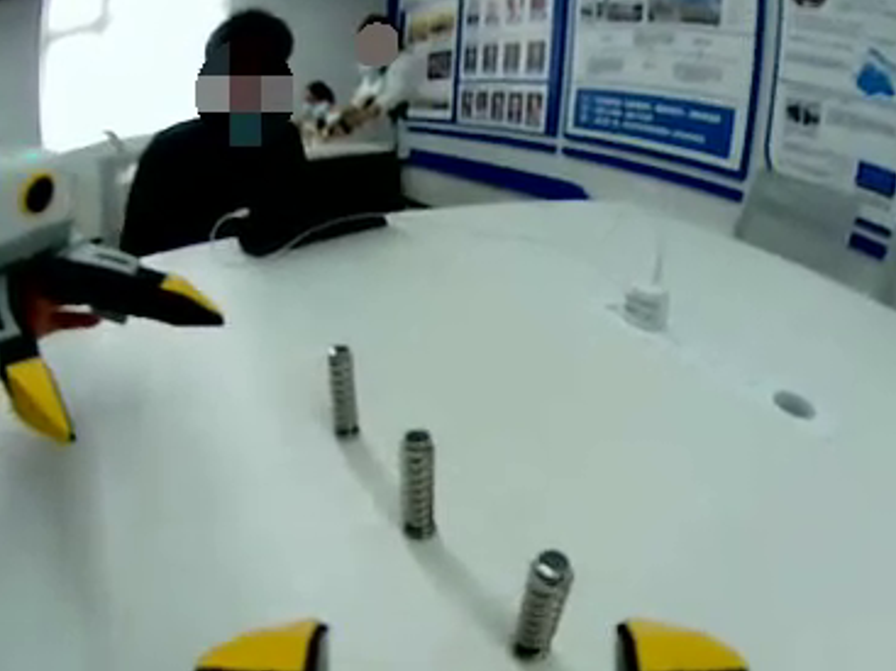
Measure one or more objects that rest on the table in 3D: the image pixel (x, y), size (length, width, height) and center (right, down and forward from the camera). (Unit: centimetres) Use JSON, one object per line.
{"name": "silver metal spring", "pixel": [550, 577], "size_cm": [1.4, 0.8, 5.7], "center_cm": [3.2, 10.0, 16.2]}
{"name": "silver metal spring", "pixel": [416, 447], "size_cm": [1.4, 1.1, 5.6], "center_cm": [-1.3, 6.9, 22.3]}

